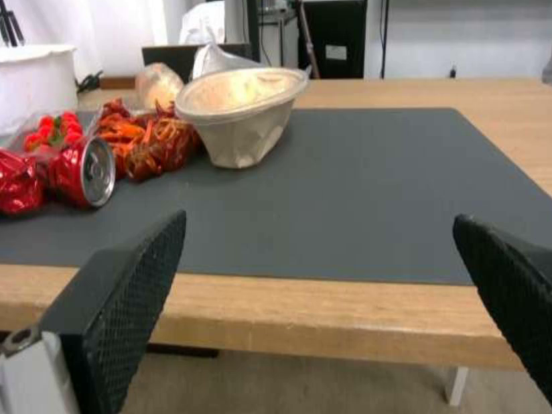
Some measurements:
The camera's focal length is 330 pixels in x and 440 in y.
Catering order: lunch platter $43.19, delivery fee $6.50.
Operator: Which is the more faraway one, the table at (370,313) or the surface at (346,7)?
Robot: surface at (346,7)
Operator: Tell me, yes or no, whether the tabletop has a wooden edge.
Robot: Yes, the tabletop has a light wooden edge.
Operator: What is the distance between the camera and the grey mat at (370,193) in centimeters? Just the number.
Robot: 33.7
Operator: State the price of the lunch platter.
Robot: $43.19
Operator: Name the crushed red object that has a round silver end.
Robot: It is a crushed drink can.
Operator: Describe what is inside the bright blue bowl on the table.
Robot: The bowl is beige, not bright blue.
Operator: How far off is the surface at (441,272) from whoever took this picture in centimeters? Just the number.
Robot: 23.5
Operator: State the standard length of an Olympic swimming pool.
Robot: 50 metres
